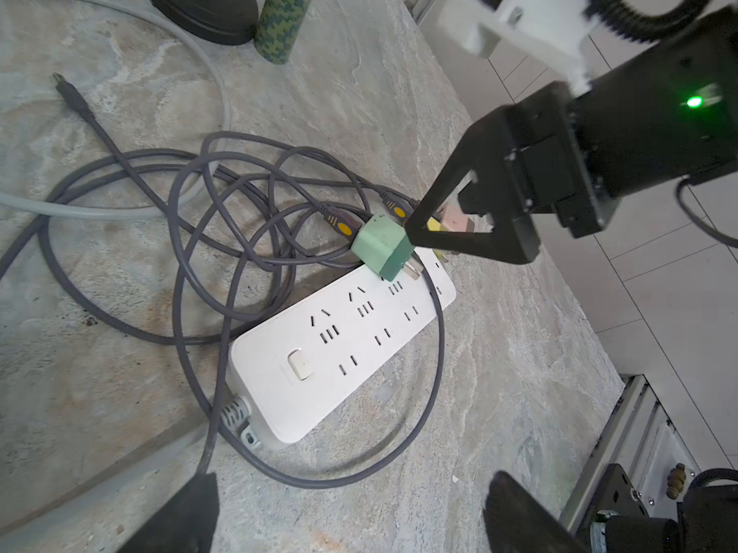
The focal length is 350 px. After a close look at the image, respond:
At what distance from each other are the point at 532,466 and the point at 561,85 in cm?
32.6

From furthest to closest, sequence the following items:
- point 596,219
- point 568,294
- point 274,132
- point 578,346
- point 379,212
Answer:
point 568,294 > point 578,346 > point 379,212 > point 274,132 > point 596,219

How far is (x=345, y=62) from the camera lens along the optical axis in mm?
453

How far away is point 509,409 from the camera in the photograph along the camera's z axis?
1.205ft

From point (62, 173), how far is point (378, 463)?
0.925 ft

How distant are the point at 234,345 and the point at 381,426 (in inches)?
5.24

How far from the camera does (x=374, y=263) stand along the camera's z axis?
11.46 inches

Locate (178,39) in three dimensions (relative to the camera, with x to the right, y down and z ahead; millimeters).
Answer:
(-174, -201, 314)

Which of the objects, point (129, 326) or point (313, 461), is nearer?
point (129, 326)

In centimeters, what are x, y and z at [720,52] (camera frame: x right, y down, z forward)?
(13.2, -7.9, 14.2)

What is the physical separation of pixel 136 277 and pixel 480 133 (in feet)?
0.715

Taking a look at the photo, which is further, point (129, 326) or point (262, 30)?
point (262, 30)

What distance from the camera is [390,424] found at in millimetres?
281

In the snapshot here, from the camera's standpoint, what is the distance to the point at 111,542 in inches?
6.46

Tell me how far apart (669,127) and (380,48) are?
45.3cm

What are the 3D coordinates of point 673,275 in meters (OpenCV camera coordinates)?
(0.434, 0.000, 0.527)

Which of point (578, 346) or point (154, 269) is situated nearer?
point (154, 269)

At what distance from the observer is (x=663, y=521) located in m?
0.329

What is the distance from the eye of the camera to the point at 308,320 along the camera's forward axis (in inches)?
9.54

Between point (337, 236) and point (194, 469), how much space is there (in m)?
0.203

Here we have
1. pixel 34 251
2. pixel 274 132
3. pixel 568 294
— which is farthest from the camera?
pixel 568 294

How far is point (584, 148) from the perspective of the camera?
0.176 m

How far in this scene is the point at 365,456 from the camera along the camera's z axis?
258 mm
